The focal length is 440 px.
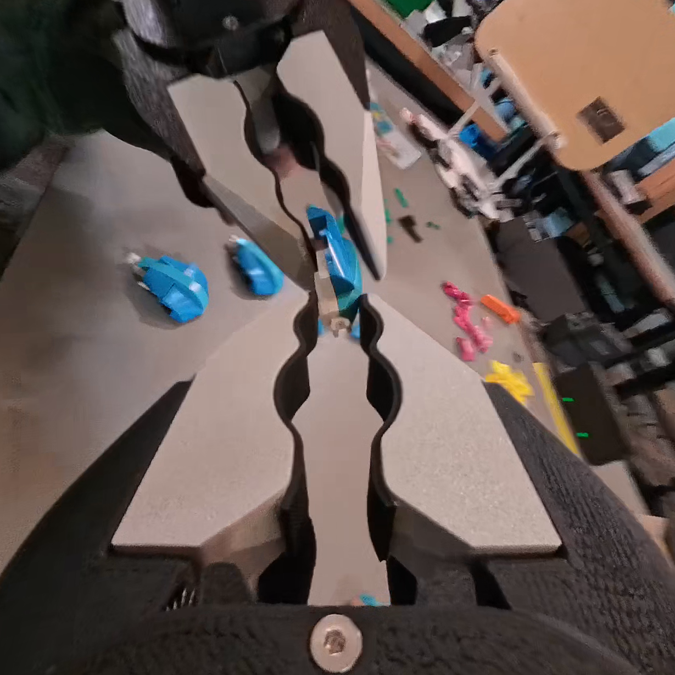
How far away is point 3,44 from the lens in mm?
219

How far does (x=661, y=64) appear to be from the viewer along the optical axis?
676 mm

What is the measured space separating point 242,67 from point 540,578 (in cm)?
20.5

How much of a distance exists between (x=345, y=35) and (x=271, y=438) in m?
0.167

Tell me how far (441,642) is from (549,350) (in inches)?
27.83

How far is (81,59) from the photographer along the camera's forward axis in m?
0.224

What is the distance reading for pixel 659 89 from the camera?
0.678m

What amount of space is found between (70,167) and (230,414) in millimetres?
268

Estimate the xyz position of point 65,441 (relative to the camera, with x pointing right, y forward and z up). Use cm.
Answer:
(-12.3, 20.0, -4.7)

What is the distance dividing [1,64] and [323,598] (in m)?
0.325

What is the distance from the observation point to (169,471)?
76 mm

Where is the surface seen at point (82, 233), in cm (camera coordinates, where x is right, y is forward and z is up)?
(-15.0, 25.9, 6.1)

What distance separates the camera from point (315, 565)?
0.250 meters

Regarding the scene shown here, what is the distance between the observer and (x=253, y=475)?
75mm

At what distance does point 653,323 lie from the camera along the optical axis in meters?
2.548

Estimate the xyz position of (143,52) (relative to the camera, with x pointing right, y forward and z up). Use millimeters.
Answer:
(-75, 172, 110)

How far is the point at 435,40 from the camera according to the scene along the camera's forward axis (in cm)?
93.0
